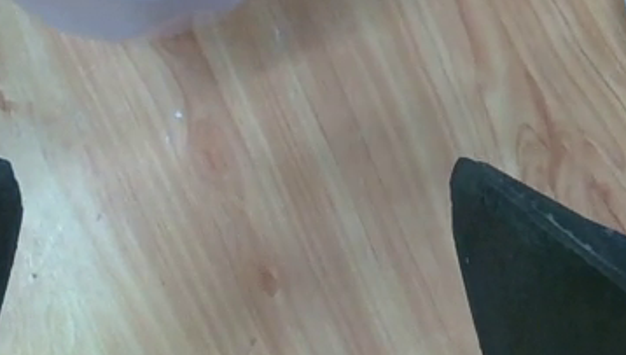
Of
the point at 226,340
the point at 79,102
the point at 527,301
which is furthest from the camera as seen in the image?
the point at 226,340

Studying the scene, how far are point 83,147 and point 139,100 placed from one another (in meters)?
0.024

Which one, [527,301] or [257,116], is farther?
[257,116]

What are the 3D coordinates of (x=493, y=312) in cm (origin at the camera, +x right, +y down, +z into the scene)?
(3.0, 2.2, 13.4)

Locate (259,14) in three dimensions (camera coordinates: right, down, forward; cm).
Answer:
(-1.7, -5.2, 23.4)

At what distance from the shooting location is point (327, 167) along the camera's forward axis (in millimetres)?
248

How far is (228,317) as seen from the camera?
0.841ft

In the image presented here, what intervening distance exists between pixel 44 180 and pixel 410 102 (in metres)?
0.121

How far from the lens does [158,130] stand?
239mm

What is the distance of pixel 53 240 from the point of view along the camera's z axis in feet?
0.798

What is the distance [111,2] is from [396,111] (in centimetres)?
13.2

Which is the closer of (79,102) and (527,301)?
(527,301)

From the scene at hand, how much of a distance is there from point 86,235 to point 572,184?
161 mm

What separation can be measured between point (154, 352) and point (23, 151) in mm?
80

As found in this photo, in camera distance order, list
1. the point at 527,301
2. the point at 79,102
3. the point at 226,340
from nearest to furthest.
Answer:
1. the point at 527,301
2. the point at 79,102
3. the point at 226,340

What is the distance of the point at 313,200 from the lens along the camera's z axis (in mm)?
250

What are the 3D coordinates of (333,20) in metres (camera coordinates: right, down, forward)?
(0.006, -0.050, 0.237)

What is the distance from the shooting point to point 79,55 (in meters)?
0.230

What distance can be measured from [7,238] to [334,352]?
0.472 ft

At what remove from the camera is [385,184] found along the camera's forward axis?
9.91 inches

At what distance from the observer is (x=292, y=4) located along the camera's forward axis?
23.4cm

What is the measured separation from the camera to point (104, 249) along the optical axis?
9.68 inches
